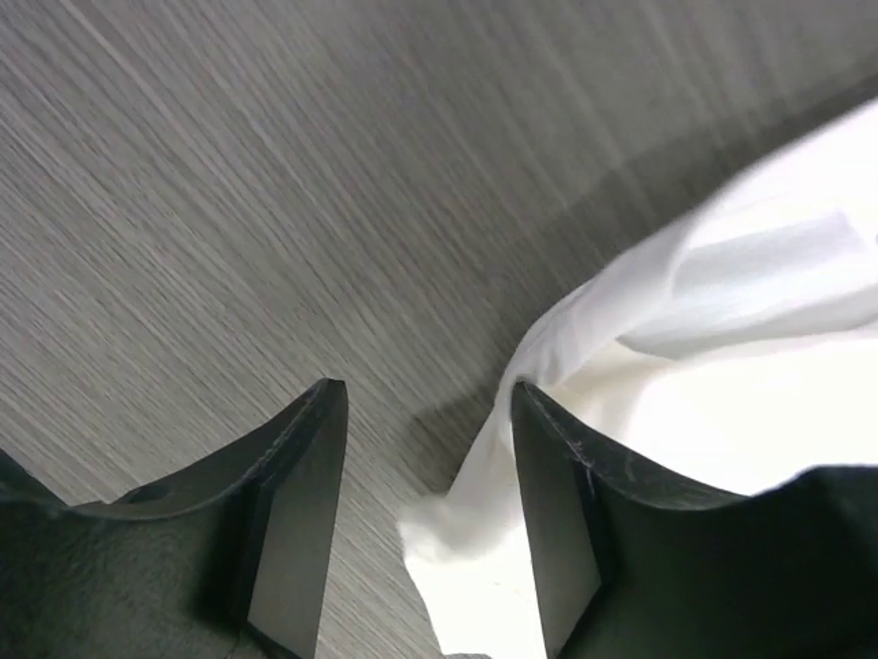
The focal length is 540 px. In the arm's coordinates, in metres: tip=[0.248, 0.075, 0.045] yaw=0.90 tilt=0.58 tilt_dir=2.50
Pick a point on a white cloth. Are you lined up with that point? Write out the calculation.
White cloth: pixel (723, 339)
Where the gripper would land: (430, 361)
Gap right in the picture: about 0.090 m
Gap up in the picture: about 0.012 m
Picture right, in the arm's axes = (cos(yaw), sin(yaw)) = (cos(0.90), sin(0.90)) = (0.622, 0.783)
Picture up, in the arm's axes = (-sin(yaw), cos(yaw)) = (-0.783, 0.622)
Move = gap right * picture right + gap up * picture up = 0.090 * (0.622, 0.783) + 0.012 * (-0.783, 0.622) = (0.047, 0.078) m
Goal = tip + move = (0.248, 0.075) + (0.047, 0.078) = (0.295, 0.153) m
Distance to move = sqrt(0.047^2 + 0.078^2) = 0.091 m
Lined up (within 0.02 m)? 0.091 >= 0.02, so no
